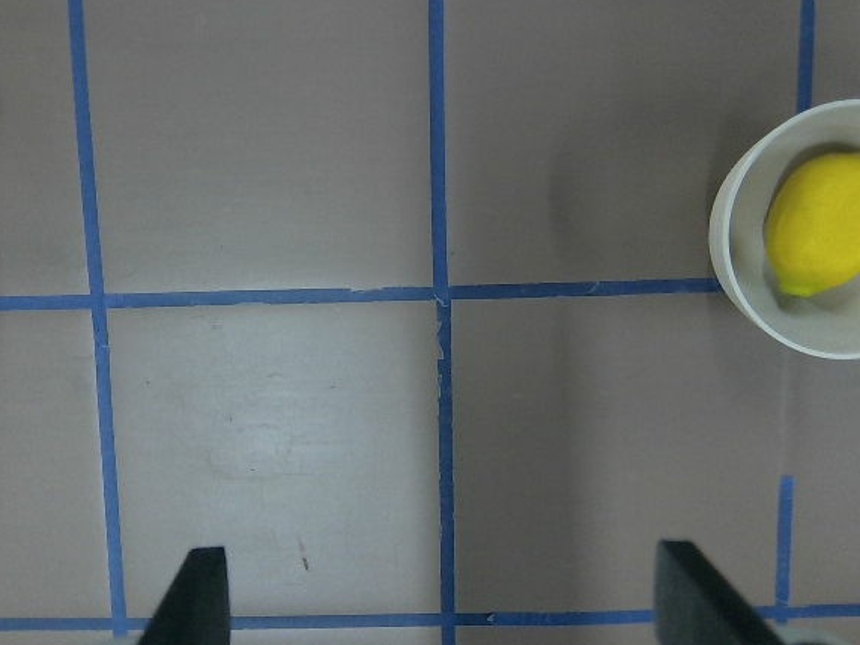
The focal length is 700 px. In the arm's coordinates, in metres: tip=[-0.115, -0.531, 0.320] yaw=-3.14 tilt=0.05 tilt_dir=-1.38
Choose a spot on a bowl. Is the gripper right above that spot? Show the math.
Bowl: pixel (818, 327)
Where the gripper would land: (408, 358)
Offset right in the picture ≈ 0.267 m
Offset up in the picture ≈ 0.021 m
Picture right, in the arm's axes = (cos(yaw), sin(yaw)) = (cos(-3.14), sin(-3.14)) = (-1.000, -0.002)
Picture up, in the arm's axes = (-sin(yaw), cos(yaw)) = (0.002, -1.000)
Move = offset right · picture right + offset up · picture up = 0.267 · (-1.000, -0.002) + 0.021 · (0.002, -1.000) = (-0.267, -0.022) m
Goal = tip + move = (-0.115, -0.531) + (-0.267, -0.022) = (-0.382, -0.553) m
Distance to move = √((-0.267)² + (-0.022)²) = 0.268 m
Lined up (within 0.02 m)? 0.268 ≥ 0.02, so no
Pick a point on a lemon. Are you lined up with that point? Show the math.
Lemon: pixel (815, 211)
Where the gripper would land: (408, 358)
Offset right in the picture ≈ 0.246 m
Offset up in the picture ≈ 0.094 m
Picture right, in the arm's axes = (cos(yaw), sin(yaw)) = (cos(-3.14), sin(-3.14)) = (-1.000, -0.002)
Picture up, in the arm's axes = (-sin(yaw), cos(yaw)) = (0.002, -1.000)
Move = offset right · picture right + offset up · picture up = 0.246 · (-1.000, -0.002) + 0.094 · (0.002, -1.000) = (-0.246, -0.094) m
Goal = tip + move = (-0.115, -0.531) + (-0.246, -0.094) = (-0.361, -0.625) m
Distance to move = √((-0.246)² + (-0.094)²) = 0.263 m
Lined up (within 0.02 m)? 0.263 ≥ 0.02, so no
